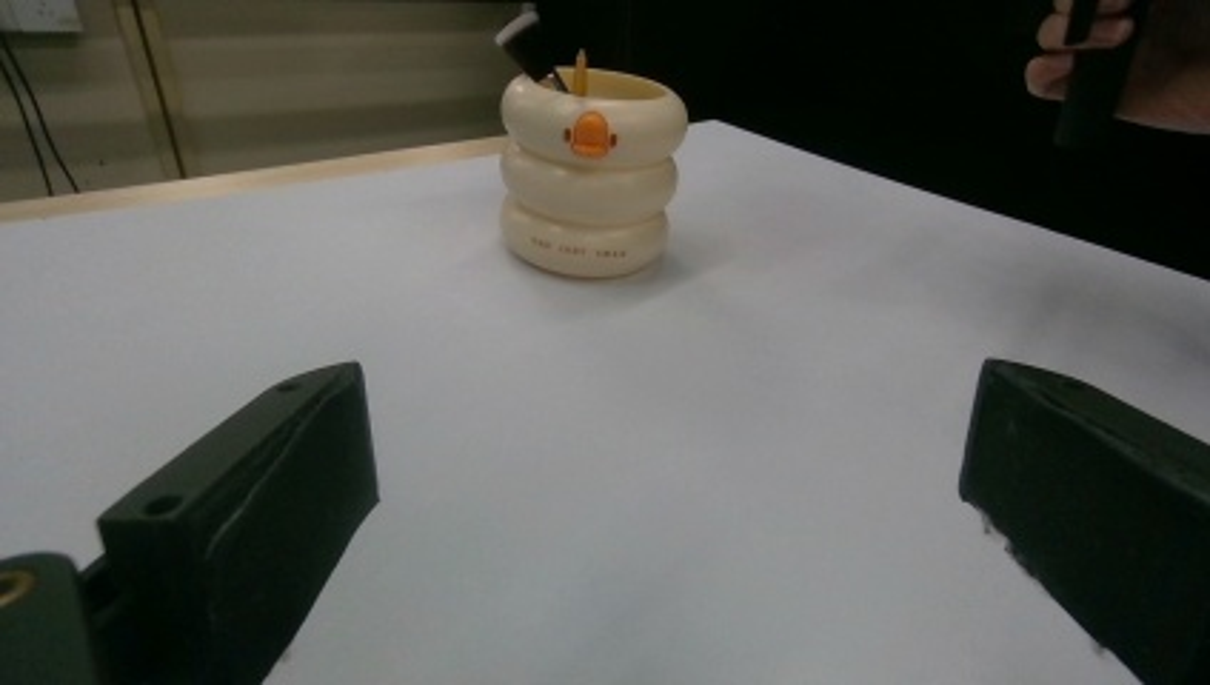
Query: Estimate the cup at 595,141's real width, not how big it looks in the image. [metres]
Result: About 0.099 m.
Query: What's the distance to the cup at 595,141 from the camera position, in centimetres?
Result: Looks like 30.5 cm.
